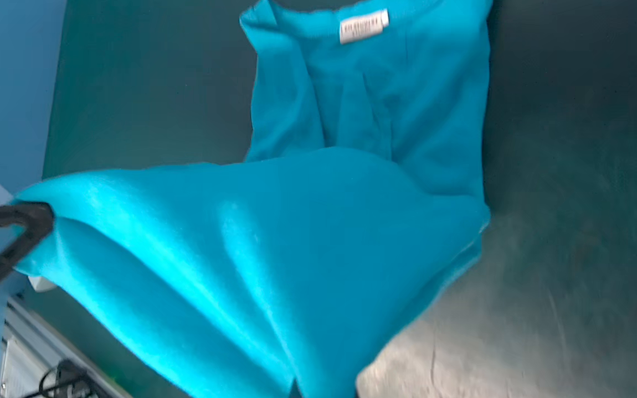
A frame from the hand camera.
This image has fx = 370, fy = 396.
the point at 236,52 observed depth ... 37.6 centimetres.
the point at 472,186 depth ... 24.8 centimetres.
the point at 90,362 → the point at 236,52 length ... 41.6 centimetres.
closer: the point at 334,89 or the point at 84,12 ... The point at 334,89.
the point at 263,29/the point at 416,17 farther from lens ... The point at 263,29.
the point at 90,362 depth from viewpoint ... 48.6 centimetres.
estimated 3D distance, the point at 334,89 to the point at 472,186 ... 12.9 centimetres.
